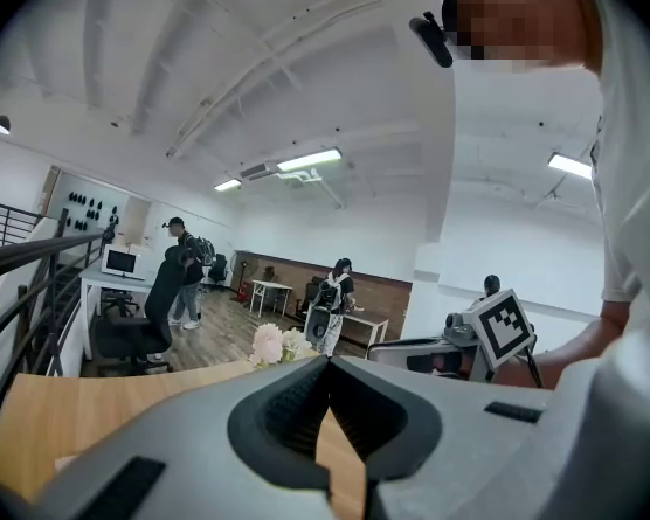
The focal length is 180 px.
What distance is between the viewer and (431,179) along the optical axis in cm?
124.3

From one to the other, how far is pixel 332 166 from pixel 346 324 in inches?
115.65

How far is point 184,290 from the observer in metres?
2.04

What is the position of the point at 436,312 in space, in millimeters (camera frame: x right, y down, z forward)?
(1808, 830, 2505)

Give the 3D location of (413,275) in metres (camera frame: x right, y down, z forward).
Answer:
(1.533, 0.251, 2.877)

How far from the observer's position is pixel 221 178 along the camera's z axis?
4524 millimetres

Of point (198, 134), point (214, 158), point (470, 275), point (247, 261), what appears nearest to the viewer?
point (470, 275)

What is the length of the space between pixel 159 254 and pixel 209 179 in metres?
2.60

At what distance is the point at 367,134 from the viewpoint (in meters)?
2.28

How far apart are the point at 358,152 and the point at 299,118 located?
1050 mm

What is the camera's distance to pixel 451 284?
8.047ft

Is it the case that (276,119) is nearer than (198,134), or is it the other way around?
(276,119)

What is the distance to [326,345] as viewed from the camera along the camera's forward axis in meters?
2.06

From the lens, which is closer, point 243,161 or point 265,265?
point 243,161

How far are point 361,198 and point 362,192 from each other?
0.13m

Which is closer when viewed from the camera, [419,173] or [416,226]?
[419,173]

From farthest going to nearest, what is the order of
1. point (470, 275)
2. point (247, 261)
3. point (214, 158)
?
point (247, 261)
point (214, 158)
point (470, 275)

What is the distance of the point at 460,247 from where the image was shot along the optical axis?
2488mm

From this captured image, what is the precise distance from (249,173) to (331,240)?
2.11 meters

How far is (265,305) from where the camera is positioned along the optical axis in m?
4.17

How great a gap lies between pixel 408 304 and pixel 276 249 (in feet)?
10.92

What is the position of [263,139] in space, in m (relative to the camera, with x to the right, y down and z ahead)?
(-1.122, -2.247, 2.858)

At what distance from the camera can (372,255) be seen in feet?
10.76
